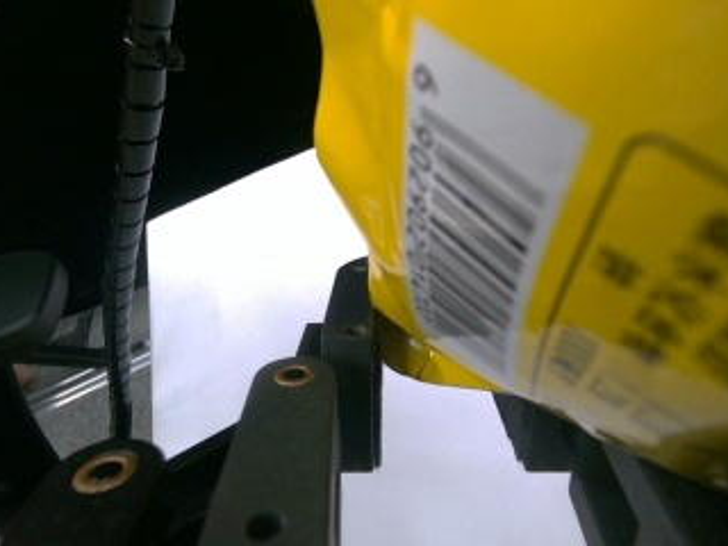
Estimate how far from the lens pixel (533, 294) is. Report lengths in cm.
5.1 cm
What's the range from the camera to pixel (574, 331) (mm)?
50 mm
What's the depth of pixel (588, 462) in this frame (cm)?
7.3 cm
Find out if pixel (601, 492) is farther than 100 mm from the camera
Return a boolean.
false
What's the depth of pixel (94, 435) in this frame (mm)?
1140 mm
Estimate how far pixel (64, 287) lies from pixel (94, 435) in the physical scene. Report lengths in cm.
100.2 cm
